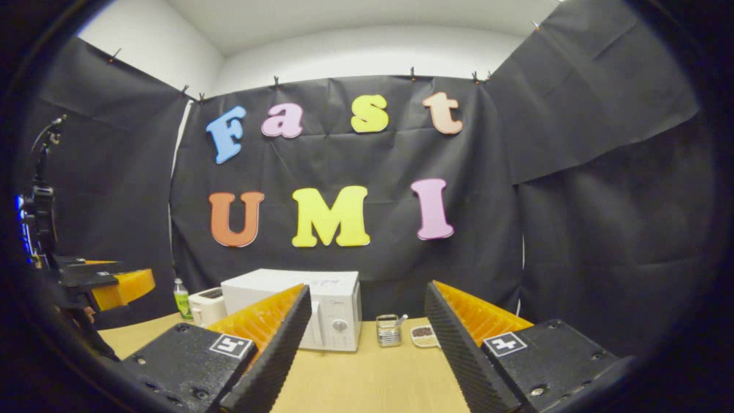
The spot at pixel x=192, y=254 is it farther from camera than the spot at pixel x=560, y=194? yes
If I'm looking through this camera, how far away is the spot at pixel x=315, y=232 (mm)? roughly 1045mm
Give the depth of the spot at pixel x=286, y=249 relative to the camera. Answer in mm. roughly 1029mm
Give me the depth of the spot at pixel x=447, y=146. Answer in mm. roughly 1078mm
